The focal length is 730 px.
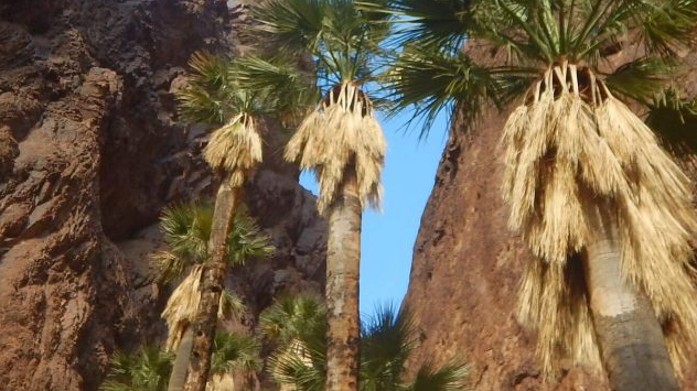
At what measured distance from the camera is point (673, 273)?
5.67 m

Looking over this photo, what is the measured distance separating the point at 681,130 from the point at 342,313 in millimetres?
5090

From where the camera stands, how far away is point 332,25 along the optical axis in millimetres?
11622

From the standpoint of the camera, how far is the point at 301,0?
1173 centimetres

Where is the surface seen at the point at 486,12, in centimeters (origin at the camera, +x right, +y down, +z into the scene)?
(142, -188, 726)

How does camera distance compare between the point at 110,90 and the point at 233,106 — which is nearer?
the point at 233,106

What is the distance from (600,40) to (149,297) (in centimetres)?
2437

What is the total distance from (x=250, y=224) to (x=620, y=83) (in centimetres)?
1545

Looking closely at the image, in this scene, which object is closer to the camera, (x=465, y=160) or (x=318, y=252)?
(x=465, y=160)

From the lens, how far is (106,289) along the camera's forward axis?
24.9 meters

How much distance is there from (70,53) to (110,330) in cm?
934

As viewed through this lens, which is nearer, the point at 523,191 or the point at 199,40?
the point at 523,191

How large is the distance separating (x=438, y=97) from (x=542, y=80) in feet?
4.40

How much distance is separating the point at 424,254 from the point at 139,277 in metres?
11.5

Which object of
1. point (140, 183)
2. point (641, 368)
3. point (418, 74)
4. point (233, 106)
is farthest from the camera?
point (140, 183)

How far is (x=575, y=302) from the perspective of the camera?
626 cm

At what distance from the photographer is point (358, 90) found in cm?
1175

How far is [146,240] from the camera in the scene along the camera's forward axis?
3059 cm

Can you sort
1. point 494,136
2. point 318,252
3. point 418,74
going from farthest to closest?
point 318,252 > point 494,136 > point 418,74

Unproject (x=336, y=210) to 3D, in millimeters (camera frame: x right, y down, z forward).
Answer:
(-161, 219, 10995)

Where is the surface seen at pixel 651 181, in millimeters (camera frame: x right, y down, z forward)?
(2470, -117, 5804)

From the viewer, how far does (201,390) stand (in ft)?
41.0

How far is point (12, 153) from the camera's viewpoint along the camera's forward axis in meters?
21.3
